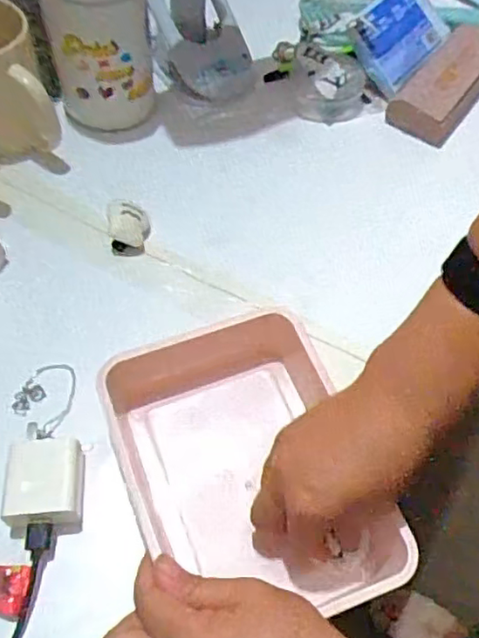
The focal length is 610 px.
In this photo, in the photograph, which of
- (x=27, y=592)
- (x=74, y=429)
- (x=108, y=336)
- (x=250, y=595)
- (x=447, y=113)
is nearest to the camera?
(x=250, y=595)

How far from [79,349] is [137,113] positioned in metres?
0.255

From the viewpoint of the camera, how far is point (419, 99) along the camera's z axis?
0.612 metres

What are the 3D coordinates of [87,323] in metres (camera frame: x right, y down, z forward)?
(-0.118, 0.004, 0.492)

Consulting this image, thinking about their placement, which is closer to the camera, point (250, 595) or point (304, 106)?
point (250, 595)

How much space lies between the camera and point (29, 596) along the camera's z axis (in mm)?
376

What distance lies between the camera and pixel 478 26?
0.711m

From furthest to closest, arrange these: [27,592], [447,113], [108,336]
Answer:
[447,113] > [108,336] > [27,592]

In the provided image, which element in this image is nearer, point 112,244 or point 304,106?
point 112,244

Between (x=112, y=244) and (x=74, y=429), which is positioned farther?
(x=112, y=244)

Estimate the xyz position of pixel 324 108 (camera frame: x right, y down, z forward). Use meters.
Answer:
(0.088, -0.214, 0.638)

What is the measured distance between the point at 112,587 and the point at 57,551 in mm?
42

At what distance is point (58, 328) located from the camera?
491mm

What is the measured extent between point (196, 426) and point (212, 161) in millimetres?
304

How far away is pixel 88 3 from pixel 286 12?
0.948 ft

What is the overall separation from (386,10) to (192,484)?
538mm

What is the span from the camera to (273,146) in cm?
64.1

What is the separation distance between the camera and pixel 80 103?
592 mm

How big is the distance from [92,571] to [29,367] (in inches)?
6.29

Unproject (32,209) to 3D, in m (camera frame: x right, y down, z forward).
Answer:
(-0.183, -0.096, 0.569)

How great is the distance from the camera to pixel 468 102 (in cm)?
62.5

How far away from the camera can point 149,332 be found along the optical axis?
48.2 centimetres

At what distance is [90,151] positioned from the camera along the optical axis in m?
0.603
